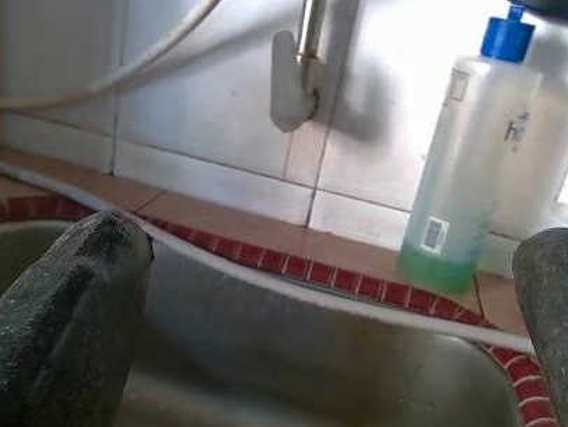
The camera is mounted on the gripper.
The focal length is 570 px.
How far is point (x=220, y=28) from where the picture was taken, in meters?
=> The depth is 0.467 meters.
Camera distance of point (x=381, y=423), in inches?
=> The camera is 17.2 inches from point (x=381, y=423).
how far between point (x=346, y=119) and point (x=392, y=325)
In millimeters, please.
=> Around 176 millimeters, point to point.
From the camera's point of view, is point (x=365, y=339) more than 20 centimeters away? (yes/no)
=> yes
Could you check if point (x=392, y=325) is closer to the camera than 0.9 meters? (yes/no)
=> yes
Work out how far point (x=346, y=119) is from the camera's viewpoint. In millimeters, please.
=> Looks like 473 millimeters.
